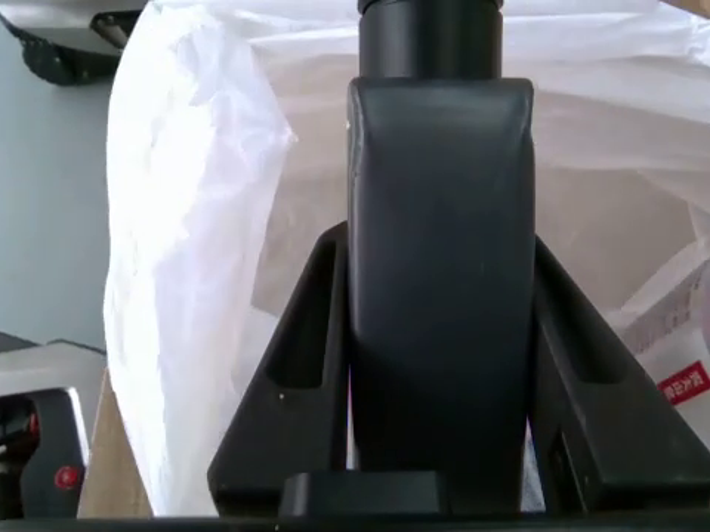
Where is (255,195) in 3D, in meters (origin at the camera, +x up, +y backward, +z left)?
(0.022, -0.155, 0.031)

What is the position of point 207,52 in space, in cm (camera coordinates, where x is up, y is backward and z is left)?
(7.6, -17.5, 5.2)

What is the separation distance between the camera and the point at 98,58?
48.02 inches

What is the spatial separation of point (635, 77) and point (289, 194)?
0.644 ft

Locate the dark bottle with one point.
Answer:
(440, 222)

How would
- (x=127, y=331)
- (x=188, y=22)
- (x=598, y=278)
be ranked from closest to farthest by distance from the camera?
(x=127, y=331) < (x=188, y=22) < (x=598, y=278)

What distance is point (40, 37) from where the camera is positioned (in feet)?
3.745

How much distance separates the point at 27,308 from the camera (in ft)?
3.208

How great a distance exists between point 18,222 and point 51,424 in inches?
21.53

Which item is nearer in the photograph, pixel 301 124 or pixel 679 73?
pixel 679 73

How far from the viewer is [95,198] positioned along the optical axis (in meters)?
1.108

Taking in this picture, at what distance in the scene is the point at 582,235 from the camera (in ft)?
0.952

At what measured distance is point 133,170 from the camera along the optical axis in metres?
0.179

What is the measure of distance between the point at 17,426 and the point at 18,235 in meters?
0.490

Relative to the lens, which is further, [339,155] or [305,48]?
[339,155]

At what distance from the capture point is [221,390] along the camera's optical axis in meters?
0.144

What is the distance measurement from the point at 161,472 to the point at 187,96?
123 millimetres

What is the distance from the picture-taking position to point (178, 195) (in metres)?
0.157
